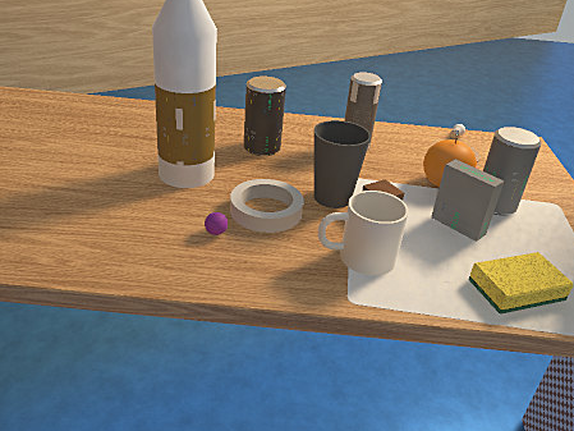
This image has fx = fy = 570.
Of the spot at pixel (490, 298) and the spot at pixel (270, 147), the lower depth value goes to the spot at pixel (490, 298).
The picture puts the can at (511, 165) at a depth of 33 inches.
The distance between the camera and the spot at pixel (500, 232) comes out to 33 inches.
